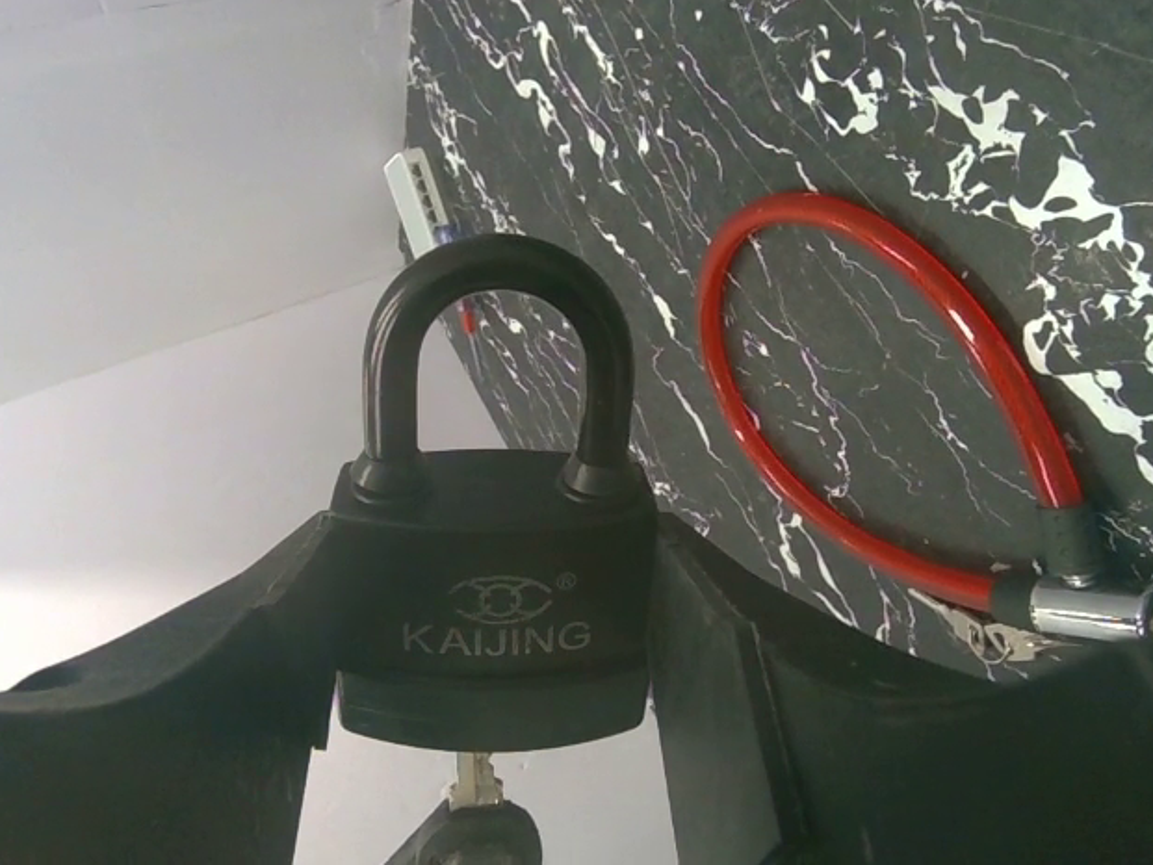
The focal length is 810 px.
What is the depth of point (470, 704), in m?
0.136
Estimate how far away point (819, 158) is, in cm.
33.4
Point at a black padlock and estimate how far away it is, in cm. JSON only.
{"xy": [494, 548], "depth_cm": 12.8}
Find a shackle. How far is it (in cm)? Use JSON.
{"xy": [483, 262], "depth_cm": 12.0}
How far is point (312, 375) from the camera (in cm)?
91.4
